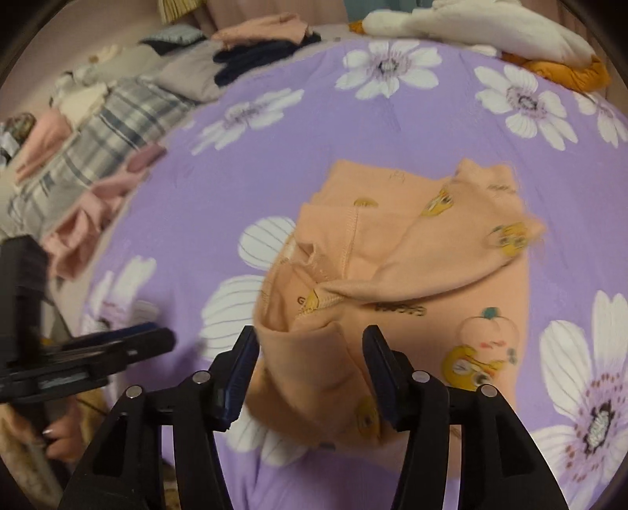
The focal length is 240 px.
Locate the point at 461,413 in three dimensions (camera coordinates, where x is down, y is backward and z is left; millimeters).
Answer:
(49, -61, -51)

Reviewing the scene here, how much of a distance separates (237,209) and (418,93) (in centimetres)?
35.2

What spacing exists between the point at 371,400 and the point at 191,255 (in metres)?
0.231

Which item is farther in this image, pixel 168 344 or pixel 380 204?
pixel 380 204

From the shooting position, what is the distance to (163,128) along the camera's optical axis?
57.4 centimetres

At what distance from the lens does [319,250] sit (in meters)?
0.155

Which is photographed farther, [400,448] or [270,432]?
[270,432]

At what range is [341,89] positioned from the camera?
381 millimetres

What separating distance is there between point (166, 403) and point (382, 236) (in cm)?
15.4

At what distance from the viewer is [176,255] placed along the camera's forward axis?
0.254 metres

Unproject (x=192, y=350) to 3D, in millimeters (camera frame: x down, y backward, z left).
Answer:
(71, -185, 106)

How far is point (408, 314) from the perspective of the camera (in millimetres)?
127

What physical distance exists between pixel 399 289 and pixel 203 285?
18.2 cm

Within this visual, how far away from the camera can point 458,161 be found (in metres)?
0.216

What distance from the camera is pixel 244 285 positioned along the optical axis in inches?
8.12

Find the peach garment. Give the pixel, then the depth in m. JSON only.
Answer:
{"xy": [412, 275], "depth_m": 0.124}

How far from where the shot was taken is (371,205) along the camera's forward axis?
17.6 centimetres

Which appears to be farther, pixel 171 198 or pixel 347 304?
pixel 171 198
